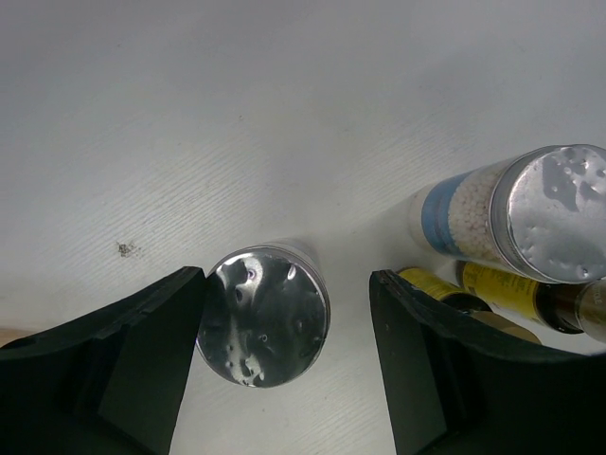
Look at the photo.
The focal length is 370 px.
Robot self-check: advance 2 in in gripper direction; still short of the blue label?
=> Yes.
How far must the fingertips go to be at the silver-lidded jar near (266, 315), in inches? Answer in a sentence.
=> From the fingertips, the distance to the silver-lidded jar near (266, 315) comes to 0.7 in.
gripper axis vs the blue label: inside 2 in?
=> No.
